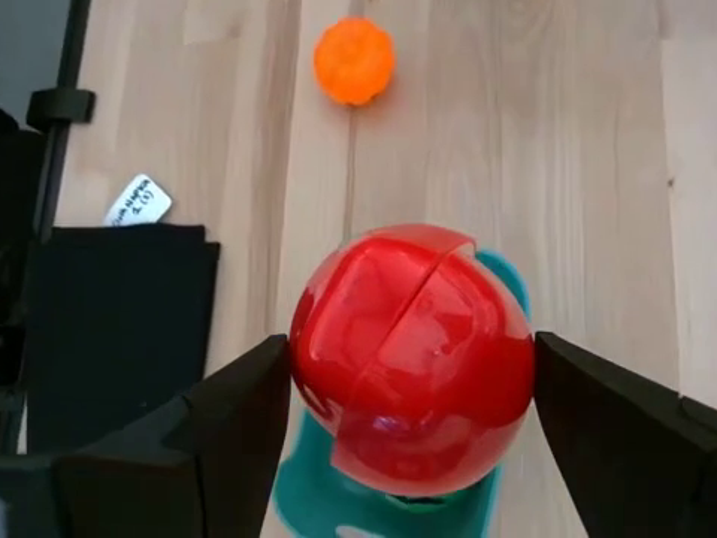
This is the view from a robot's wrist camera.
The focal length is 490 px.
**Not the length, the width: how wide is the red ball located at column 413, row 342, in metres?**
0.043 metres

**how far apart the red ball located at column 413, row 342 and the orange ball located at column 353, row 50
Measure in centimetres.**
25.5 centimetres

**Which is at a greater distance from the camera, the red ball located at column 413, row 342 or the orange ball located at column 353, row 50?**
the orange ball

